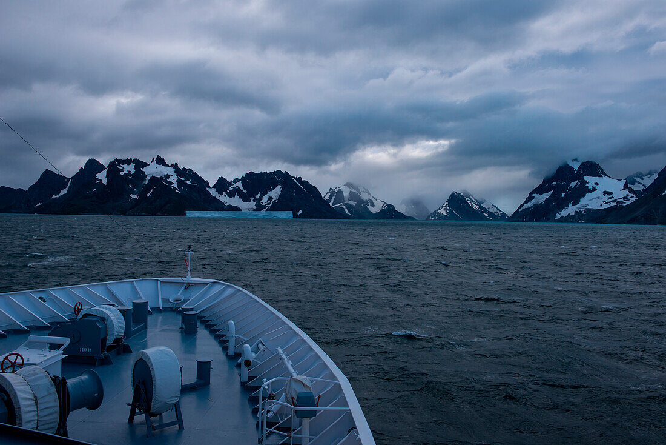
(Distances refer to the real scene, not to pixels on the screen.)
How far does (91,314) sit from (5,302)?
697 cm

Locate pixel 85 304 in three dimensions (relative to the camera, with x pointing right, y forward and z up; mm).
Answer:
(-10850, 18141, -3590)

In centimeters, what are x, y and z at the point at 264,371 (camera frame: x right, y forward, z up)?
(-201, 1212, -436)

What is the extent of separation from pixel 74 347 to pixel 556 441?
1520 cm

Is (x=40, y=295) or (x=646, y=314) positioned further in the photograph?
(x=646, y=314)

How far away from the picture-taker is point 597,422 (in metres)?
14.6

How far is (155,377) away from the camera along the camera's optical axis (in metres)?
7.83

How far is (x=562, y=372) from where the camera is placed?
18.9 m

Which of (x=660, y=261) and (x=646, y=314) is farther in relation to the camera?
(x=660, y=261)

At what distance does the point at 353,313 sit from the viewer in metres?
30.0

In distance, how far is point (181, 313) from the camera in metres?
19.8

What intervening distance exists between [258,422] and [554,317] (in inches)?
1046

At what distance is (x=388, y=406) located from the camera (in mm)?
15727

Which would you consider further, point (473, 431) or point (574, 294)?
point (574, 294)

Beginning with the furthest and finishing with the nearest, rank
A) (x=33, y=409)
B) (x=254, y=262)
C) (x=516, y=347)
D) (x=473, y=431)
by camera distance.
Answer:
(x=254, y=262) → (x=516, y=347) → (x=473, y=431) → (x=33, y=409)

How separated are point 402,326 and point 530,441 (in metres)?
13.0

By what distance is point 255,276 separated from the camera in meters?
46.8

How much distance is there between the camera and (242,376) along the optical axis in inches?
454

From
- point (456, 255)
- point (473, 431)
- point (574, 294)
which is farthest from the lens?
point (456, 255)

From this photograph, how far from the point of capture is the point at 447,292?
38.1m

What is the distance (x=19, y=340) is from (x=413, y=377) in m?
15.2

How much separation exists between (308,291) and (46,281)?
26.3 meters

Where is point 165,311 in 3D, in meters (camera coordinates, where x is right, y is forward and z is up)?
(-8.13, 20.12, -4.34)
